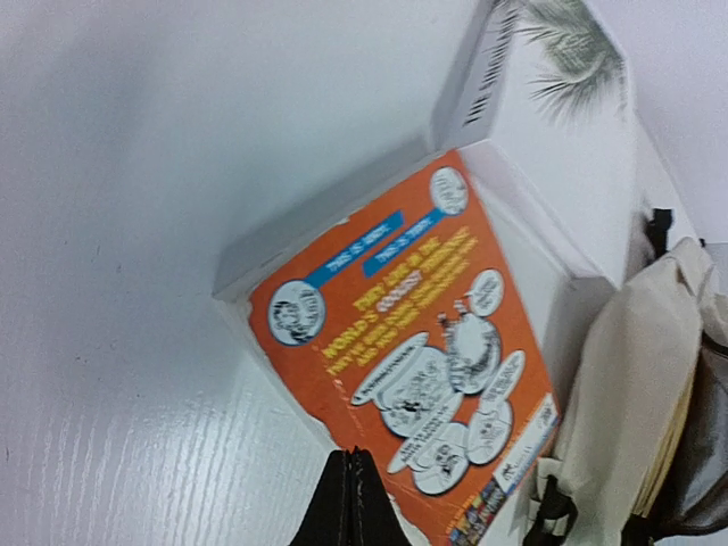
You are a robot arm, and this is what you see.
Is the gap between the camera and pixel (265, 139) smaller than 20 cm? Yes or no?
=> yes
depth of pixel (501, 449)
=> 19.3 cm
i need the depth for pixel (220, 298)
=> 14.8 cm
